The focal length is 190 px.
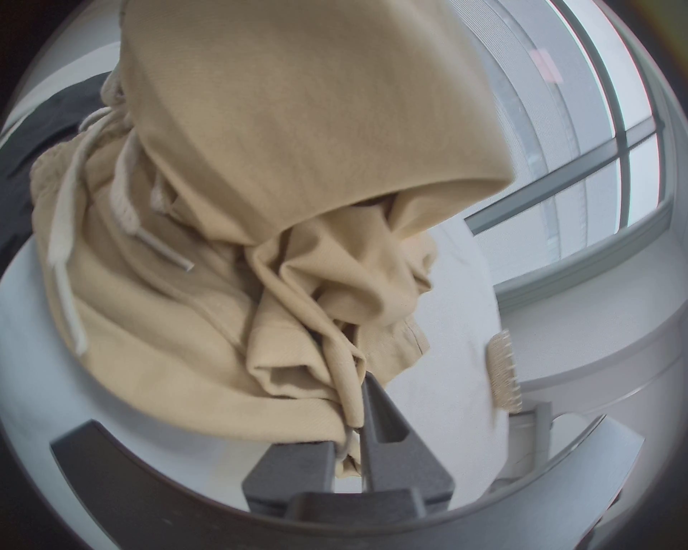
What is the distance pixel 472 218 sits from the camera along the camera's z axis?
3.961 ft

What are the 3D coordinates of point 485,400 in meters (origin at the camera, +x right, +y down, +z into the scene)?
(0.373, 0.329, 0.350)

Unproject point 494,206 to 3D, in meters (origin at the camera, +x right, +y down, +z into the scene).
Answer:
(1.115, -0.509, 1.085)

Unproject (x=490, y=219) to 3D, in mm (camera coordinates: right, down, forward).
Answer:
(1059, -397, 1084)

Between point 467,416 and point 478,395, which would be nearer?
point 467,416

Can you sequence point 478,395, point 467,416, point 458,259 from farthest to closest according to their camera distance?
point 458,259, point 478,395, point 467,416

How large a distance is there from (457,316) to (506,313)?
1.875m

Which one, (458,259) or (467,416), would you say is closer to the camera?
(467,416)

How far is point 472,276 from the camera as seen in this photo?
619mm

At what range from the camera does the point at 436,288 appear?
331 millimetres

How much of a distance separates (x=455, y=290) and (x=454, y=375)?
0.671ft

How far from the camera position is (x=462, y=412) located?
0.865ft

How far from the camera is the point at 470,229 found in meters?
1.194

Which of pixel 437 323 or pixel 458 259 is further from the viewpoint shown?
pixel 458 259

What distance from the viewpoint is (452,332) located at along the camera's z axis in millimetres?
320

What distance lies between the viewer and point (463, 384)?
0.968ft

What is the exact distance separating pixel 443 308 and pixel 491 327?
0.569m

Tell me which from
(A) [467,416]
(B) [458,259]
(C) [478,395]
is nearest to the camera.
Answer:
(A) [467,416]

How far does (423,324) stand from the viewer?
258 millimetres

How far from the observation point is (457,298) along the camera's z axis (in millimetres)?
399

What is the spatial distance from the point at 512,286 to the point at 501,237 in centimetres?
51.6

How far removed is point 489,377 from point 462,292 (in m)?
0.269

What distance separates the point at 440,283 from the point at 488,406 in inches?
15.37
